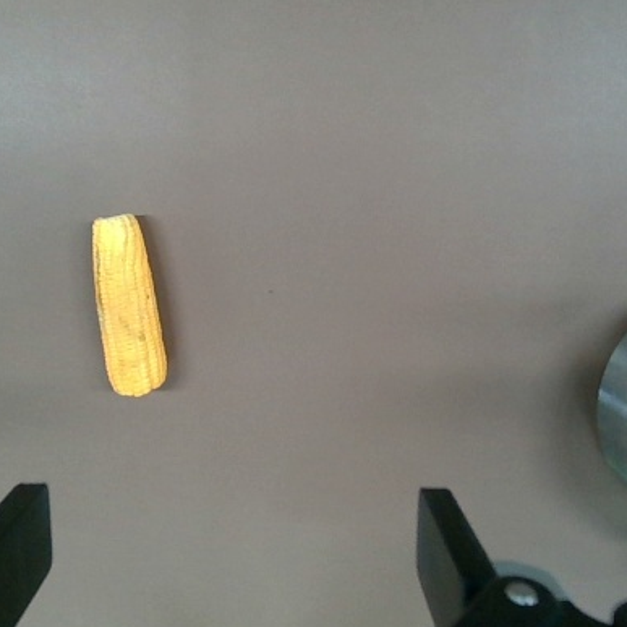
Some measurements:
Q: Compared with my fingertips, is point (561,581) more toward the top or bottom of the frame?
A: Point (561,581) is closer to the bottom edge than the fingertips.
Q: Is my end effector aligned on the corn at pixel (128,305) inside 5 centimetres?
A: No.
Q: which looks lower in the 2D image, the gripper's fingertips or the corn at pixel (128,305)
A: The gripper's fingertips are lower in the 2D image.
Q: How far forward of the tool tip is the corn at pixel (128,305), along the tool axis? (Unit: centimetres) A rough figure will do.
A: Something like 36 centimetres.
